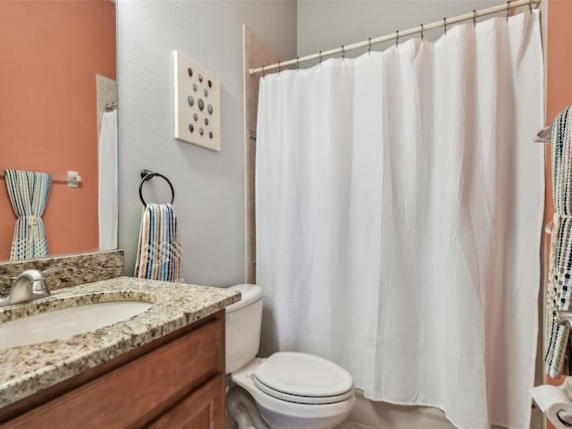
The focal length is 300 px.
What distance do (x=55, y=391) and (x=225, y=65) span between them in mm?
1538

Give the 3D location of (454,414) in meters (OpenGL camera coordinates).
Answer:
(0.73, -0.86, -1.29)

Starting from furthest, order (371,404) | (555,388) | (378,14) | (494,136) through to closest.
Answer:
1. (378,14)
2. (371,404)
3. (494,136)
4. (555,388)

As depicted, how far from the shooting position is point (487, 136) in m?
1.27

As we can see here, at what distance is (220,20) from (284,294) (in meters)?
1.48

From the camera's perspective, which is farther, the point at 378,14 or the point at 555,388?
the point at 378,14

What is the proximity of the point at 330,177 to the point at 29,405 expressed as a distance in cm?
138

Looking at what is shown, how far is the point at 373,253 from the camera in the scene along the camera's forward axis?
1470 mm

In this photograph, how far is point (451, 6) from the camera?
1984 millimetres

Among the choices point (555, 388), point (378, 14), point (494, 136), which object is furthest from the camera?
point (378, 14)

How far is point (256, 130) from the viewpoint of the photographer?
182 cm

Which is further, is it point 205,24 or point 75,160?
point 205,24

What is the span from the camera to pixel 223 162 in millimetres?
1567

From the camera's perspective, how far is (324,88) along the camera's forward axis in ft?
5.22

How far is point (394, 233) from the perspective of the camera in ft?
4.68

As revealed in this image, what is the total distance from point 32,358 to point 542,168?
169cm

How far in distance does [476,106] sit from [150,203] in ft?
4.71

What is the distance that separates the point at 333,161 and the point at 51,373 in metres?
1.38

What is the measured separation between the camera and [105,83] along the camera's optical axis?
1026mm

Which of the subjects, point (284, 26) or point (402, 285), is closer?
point (402, 285)

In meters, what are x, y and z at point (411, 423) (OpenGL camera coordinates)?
(0.64, -1.07, -1.53)

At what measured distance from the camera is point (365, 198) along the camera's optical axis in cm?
149

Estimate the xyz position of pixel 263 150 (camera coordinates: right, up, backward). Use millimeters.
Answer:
(-130, 369, -1736)
